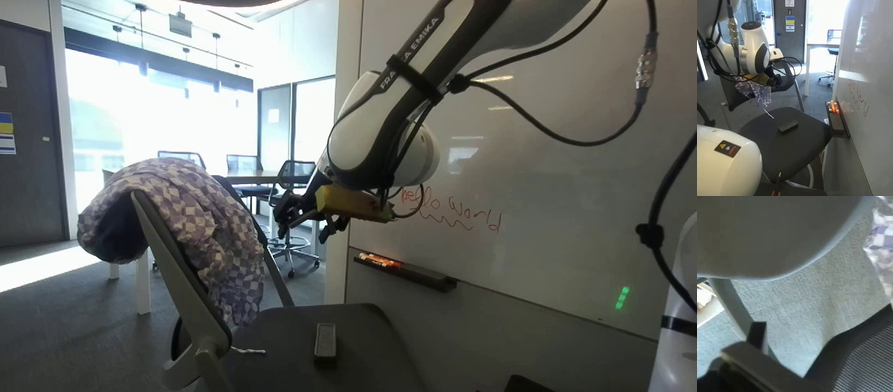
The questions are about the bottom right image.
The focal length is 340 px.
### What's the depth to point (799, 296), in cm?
174.8 cm

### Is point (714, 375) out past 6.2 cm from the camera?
Yes

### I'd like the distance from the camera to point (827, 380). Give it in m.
0.469 m

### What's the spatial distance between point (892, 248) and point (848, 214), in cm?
10.5 cm

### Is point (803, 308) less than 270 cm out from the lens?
Yes

